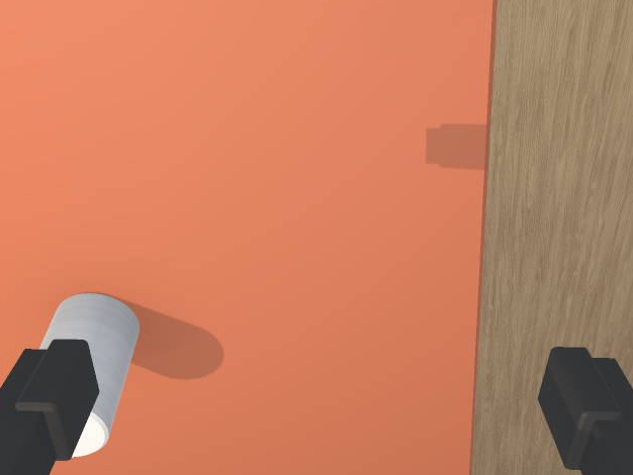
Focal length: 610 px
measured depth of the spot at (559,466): 207.6 cm
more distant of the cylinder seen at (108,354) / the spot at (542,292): the spot at (542,292)
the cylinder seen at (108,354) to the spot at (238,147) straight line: 10.4 cm
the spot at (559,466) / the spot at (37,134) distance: 222.3 cm
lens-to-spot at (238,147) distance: 22.8 cm
